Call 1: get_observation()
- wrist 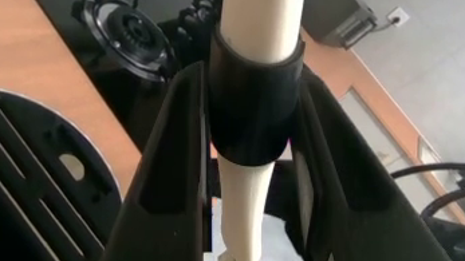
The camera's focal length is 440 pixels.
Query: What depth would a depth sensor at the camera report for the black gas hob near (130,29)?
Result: 681 millimetres
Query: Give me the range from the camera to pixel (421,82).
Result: 1728 millimetres
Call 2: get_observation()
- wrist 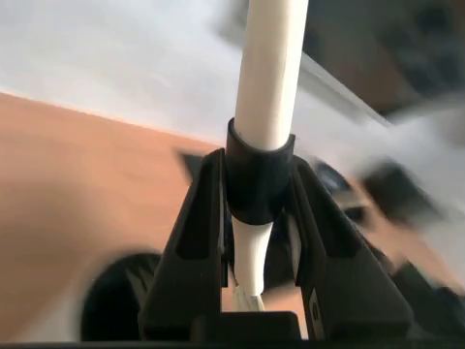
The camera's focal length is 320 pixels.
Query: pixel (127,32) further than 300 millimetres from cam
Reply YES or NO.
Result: YES
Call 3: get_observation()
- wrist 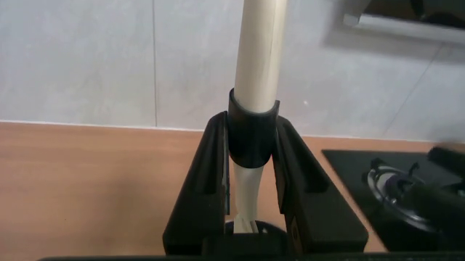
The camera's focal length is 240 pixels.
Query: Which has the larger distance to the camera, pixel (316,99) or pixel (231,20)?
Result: pixel (316,99)
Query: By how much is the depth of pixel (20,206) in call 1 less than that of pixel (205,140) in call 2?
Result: 783 millimetres
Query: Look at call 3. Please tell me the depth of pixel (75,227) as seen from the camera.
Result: 401 millimetres
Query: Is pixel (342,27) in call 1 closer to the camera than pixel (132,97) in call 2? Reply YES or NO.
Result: NO
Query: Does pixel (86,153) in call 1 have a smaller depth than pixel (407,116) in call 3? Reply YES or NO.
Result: YES
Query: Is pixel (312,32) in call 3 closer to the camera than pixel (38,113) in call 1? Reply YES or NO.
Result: NO
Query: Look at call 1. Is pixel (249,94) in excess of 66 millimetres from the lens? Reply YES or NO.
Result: YES
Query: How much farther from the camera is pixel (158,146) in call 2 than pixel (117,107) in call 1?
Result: 214 millimetres
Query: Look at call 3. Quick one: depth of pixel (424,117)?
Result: 820 millimetres
